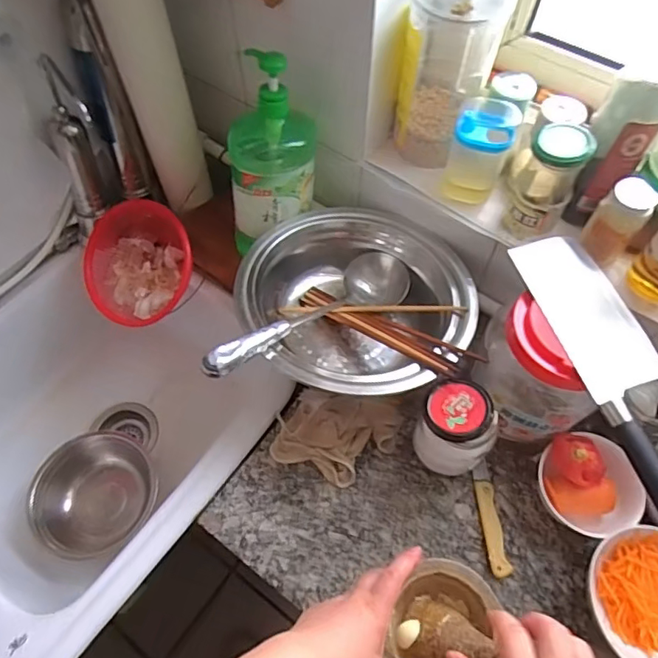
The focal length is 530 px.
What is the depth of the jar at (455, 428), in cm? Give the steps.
Endpoints: (455, 380), (455, 476)
True size: about 10.7 cm
Size in pixels = 476 - 380 = 96 px
Distance = focal length * true size / size in pixels = 530 * 10.7 / 96 = 59.1 cm
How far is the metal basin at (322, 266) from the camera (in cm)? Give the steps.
Endpoints: (233, 300), (478, 300)
True size: about 29.9 cm
Size in pixels = 478 - 233 = 245 px
Distance = focal length * true size / size in pixels = 530 * 29.9 / 245 = 64.7 cm
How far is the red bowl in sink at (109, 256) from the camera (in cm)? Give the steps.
Endpoints: (137, 198), (137, 327)
True size: about 18.5 cm
Size in pixels = 327 - 198 = 129 px
Distance = focal length * true size / size in pixels = 530 * 18.5 / 129 = 76.0 cm
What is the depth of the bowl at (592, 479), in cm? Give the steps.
Endpoints: (538, 489), (644, 489)
True size: about 11.8 cm
Size in pixels = 644 - 538 = 106 px
Distance = focal length * true size / size in pixels = 530 * 11.8 / 106 = 59.0 cm
